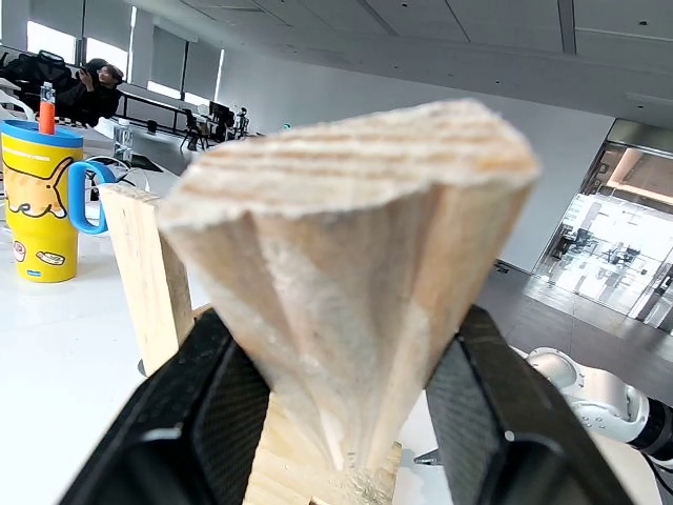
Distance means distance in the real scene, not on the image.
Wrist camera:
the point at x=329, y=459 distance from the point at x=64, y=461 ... 29.0 centimeters
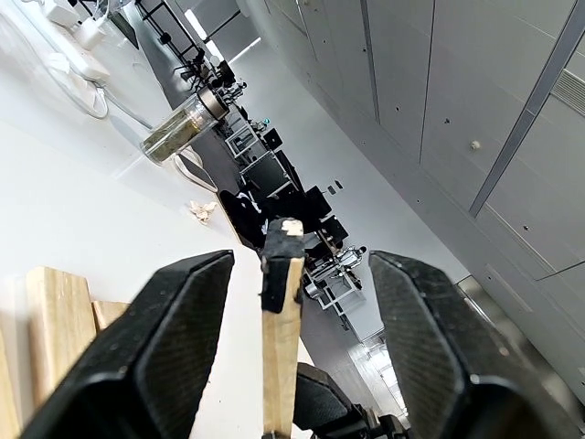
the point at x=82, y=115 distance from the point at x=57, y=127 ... 9.6 centimeters
